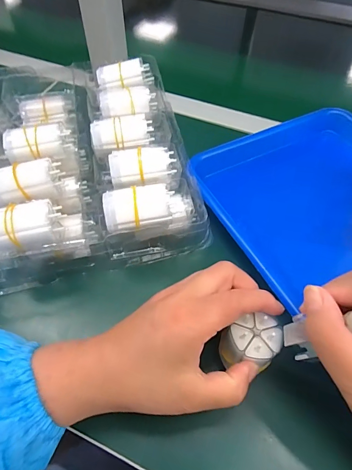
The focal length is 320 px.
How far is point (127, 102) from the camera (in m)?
0.359
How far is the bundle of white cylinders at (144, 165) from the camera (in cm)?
31.6
